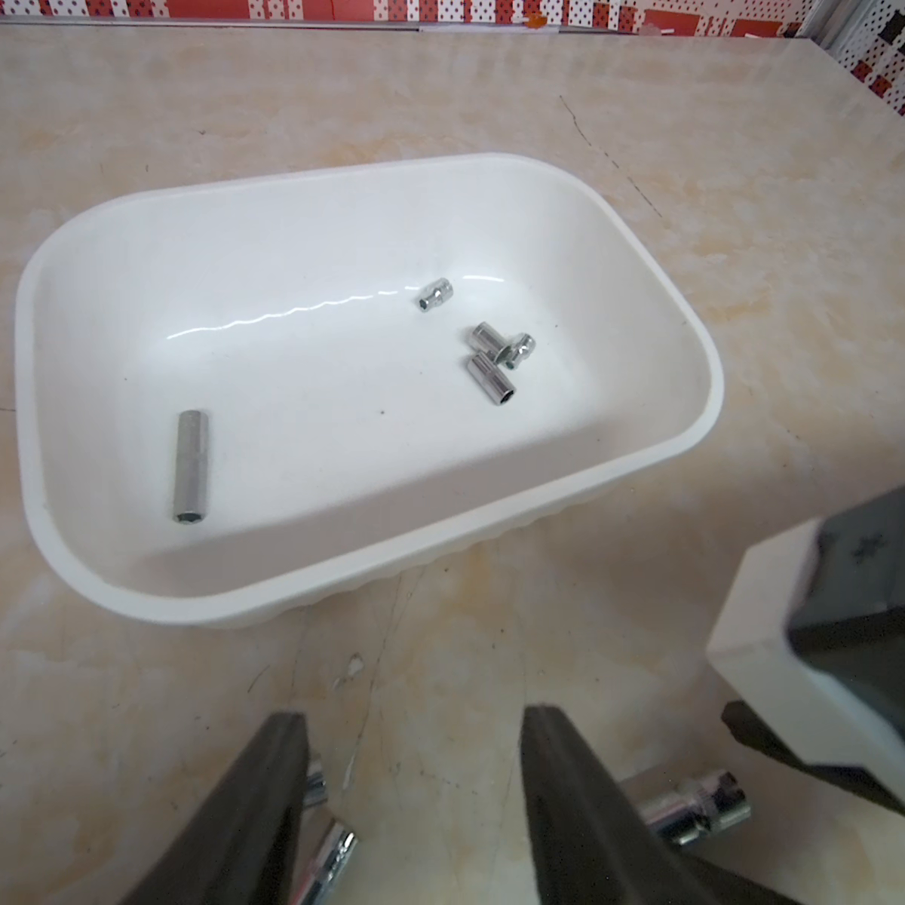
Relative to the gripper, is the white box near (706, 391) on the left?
no
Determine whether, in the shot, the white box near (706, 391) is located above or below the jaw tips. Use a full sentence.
In the shot, the white box near (706, 391) is above the jaw tips.
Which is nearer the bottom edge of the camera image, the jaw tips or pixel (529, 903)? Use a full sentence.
Pixel (529, 903) is nearer the bottom of the camera image than the jaw tips.
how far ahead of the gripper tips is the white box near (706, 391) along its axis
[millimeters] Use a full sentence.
Depth-wise, along the approach, the white box near (706, 391) lies in front of the fingers by 122 mm.
